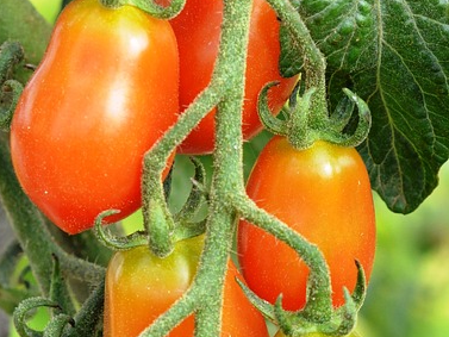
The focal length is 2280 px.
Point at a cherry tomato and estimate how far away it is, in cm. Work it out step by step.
Location: (93, 111)
Edge pixels: (56, 223), (130, 4)
Span in the image = √((130 − 56)² + (223 − 4)²) = 231 px
Real span ≈ 5.1 cm
Distance = focal length × real span / span in the image = 2280 × 5.1 / 231 = 50.3 cm
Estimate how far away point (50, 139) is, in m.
0.502
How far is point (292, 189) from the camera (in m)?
0.503
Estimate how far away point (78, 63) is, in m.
0.499
